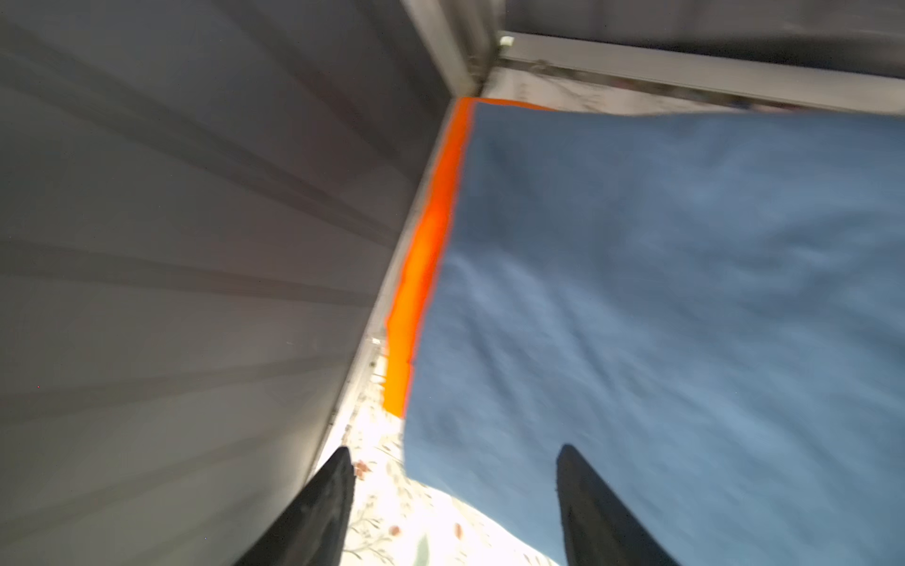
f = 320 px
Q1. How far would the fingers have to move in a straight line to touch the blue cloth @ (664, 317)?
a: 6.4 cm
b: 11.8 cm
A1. b

